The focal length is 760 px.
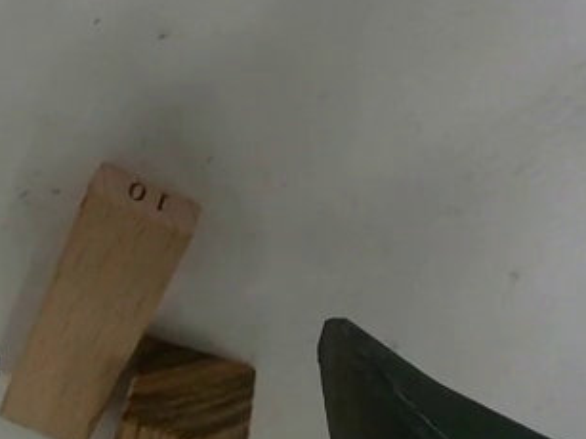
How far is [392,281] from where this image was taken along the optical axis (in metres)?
0.175

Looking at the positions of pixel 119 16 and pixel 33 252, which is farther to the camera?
pixel 33 252

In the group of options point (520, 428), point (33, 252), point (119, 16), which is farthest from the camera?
point (33, 252)

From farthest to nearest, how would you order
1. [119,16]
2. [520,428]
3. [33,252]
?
[33,252] → [119,16] → [520,428]

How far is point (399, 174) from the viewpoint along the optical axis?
0.531 ft

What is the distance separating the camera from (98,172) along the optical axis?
0.159 m

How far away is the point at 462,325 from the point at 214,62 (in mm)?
84

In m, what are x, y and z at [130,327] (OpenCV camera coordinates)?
(-0.037, 0.024, 0.167)

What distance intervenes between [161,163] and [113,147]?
0.011 m

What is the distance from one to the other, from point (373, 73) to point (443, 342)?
0.069 m

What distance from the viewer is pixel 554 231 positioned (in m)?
0.168

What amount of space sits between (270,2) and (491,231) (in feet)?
0.223

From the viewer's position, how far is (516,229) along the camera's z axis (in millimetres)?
168

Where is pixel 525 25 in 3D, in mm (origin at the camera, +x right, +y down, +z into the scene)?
(42, -35, 146)

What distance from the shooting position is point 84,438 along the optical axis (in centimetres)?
18.6

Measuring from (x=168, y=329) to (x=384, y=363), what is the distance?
81 millimetres

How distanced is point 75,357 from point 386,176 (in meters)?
0.082

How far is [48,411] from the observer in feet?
0.596

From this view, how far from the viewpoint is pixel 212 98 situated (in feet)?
0.505

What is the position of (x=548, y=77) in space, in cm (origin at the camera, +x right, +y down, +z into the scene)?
(4.8, -2.7, 15.1)

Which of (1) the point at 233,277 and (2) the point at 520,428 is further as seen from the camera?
(1) the point at 233,277

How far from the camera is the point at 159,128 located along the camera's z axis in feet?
0.516

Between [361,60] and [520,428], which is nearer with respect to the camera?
[520,428]
